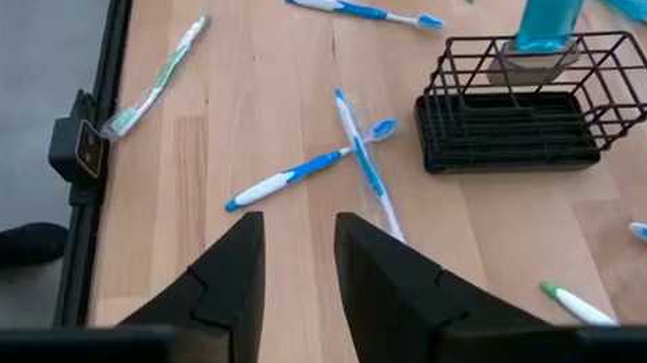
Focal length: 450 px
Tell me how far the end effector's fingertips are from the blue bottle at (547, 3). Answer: I estimate 295 mm.
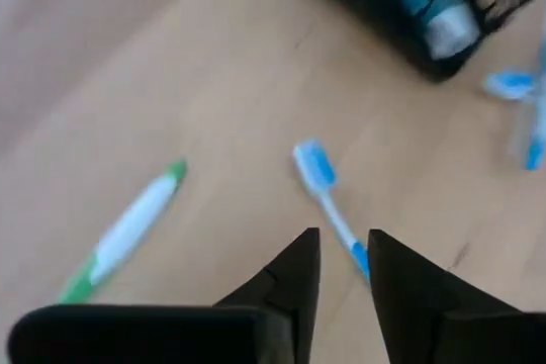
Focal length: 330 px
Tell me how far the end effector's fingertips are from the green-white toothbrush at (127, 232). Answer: I estimate 121 mm.
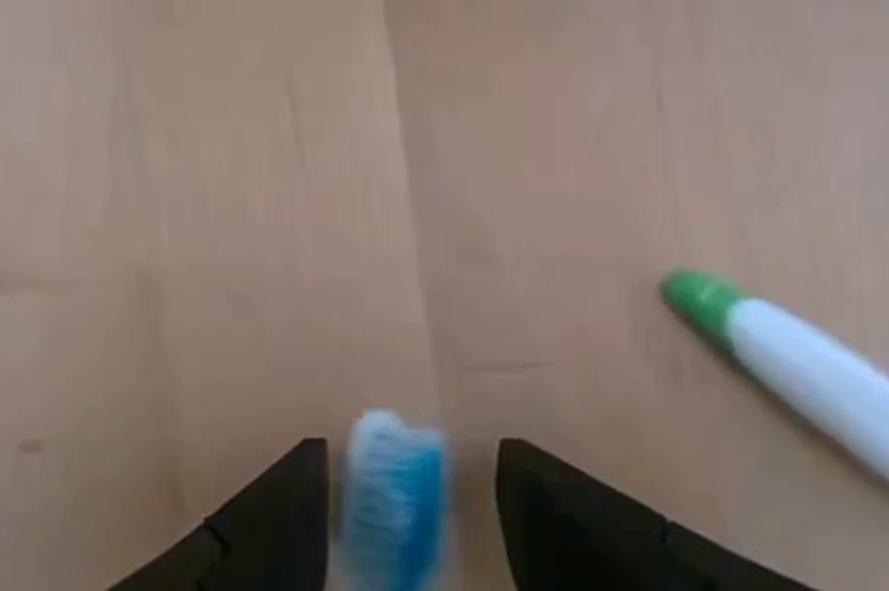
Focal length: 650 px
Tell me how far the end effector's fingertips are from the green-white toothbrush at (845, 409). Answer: I estimate 74 mm.
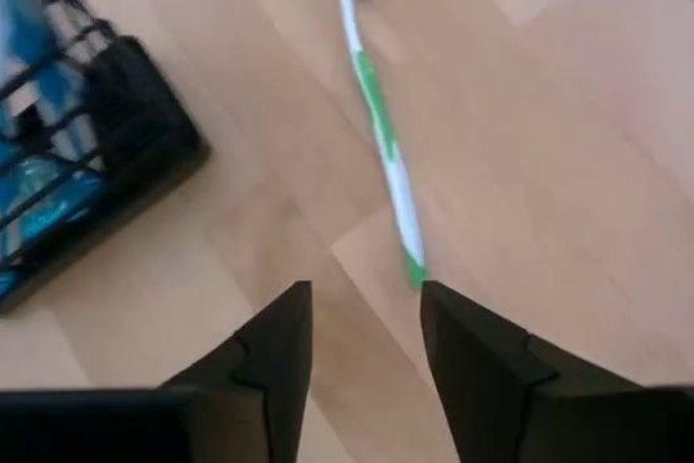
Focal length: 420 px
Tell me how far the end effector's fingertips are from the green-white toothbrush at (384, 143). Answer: I estimate 112 mm.
